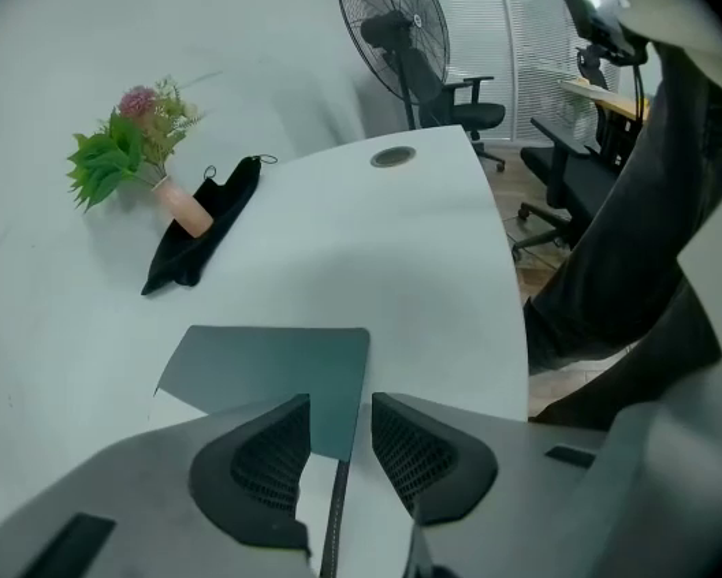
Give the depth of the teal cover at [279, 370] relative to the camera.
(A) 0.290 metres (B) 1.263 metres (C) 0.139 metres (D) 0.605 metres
C
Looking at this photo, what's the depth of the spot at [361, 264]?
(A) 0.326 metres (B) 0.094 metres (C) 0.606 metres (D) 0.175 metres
D
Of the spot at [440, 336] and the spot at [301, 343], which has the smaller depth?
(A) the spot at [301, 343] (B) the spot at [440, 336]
B
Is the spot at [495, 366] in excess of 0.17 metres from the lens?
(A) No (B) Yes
A
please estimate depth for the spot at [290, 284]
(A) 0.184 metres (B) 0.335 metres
A
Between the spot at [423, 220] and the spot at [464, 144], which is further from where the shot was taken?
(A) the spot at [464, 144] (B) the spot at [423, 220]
A
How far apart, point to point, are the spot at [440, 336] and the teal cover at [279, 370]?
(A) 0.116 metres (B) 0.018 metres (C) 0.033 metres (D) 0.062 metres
A
